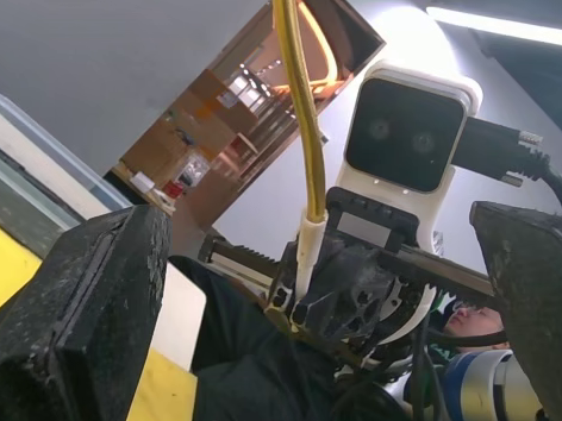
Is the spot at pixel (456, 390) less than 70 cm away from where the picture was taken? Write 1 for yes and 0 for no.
1

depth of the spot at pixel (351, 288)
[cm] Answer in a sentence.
Its depth is about 16.5 cm.

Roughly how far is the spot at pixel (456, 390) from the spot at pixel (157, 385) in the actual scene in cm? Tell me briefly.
Close to 22.6 cm.

